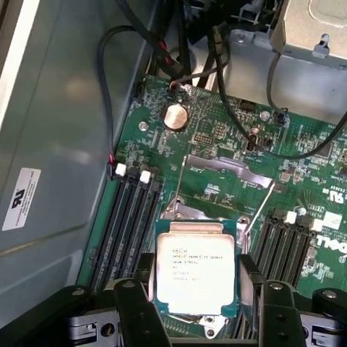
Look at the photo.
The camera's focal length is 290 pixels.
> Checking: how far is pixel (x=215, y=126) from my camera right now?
~238 mm.
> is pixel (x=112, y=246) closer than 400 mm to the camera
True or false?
True.
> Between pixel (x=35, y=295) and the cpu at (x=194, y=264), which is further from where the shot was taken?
Pixel (x=35, y=295).
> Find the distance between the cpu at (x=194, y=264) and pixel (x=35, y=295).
~116 mm.
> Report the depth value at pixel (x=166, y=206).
~238 mm.
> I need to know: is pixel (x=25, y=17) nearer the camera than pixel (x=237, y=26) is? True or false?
True.
